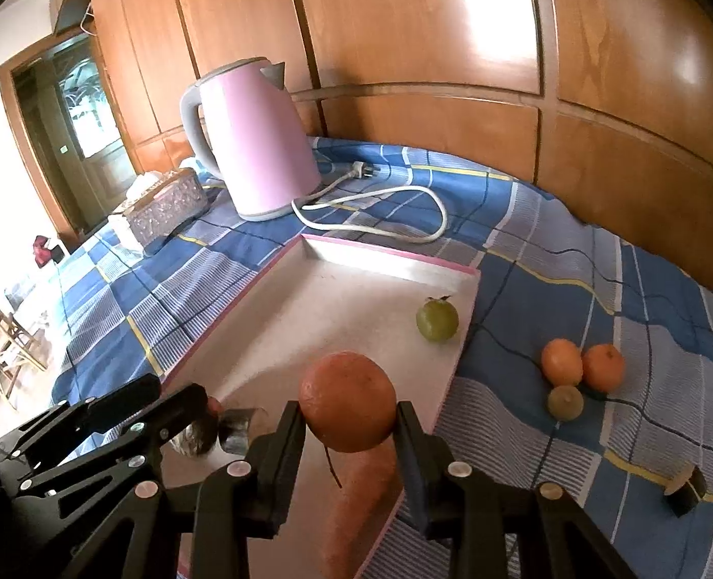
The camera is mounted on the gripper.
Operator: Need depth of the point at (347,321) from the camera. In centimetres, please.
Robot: ~26.8 centimetres
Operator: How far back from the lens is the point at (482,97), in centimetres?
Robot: ~35.7 centimetres
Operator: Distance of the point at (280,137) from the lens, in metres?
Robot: ~0.391 metres
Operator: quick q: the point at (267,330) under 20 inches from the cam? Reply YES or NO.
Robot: YES
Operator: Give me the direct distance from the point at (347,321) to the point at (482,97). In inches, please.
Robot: ~14.4 inches
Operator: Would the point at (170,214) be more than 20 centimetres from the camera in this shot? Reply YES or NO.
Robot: YES
